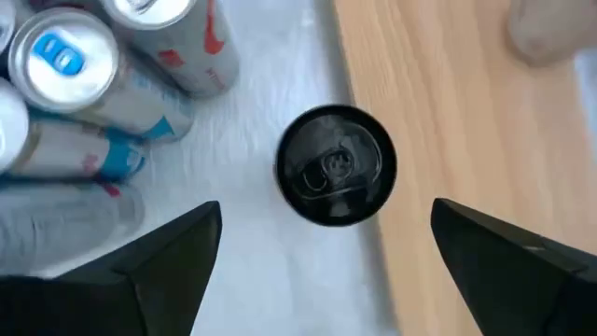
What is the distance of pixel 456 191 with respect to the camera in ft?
0.83

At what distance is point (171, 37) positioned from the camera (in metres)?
0.17

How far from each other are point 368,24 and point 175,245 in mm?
244

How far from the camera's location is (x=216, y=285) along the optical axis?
282 millimetres

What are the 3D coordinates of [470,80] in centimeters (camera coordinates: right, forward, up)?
(14.9, 25.8, 7.5)

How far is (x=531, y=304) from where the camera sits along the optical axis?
2.64 inches

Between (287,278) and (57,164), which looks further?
(287,278)

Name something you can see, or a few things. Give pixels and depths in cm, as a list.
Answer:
- black-topped can (336, 167): 13.4 cm

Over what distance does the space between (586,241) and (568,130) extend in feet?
0.32

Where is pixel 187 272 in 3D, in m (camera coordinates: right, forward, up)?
(-0.029, 0.081, -0.028)

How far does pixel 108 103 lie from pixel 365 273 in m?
0.25

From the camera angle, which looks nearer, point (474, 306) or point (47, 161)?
point (474, 306)

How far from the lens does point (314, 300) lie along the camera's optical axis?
28.6 centimetres

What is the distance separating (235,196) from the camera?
0.29 m

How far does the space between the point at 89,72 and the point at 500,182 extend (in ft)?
1.00

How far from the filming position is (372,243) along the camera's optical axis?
0.961 ft

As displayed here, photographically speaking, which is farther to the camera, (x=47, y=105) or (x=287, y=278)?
(x=287, y=278)

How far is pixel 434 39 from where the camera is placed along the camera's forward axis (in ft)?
0.84
